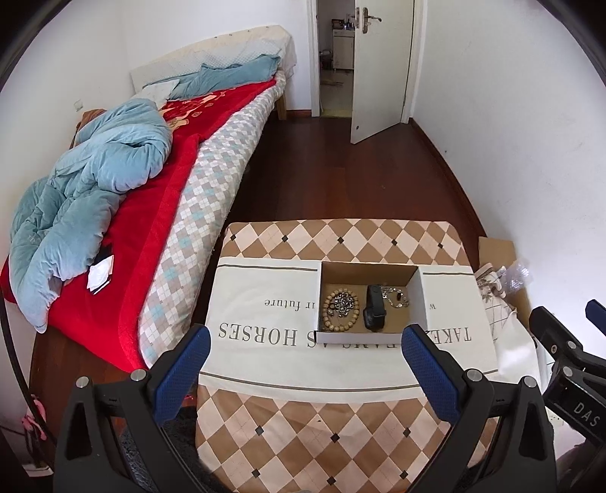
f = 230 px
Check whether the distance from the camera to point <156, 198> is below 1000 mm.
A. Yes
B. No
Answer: A
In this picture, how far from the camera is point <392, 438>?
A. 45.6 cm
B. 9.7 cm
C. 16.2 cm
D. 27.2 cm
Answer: D
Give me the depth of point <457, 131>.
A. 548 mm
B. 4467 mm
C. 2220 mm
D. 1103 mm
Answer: D
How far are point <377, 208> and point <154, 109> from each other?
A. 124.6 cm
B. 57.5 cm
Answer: A
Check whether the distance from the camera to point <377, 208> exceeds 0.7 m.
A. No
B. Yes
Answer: B
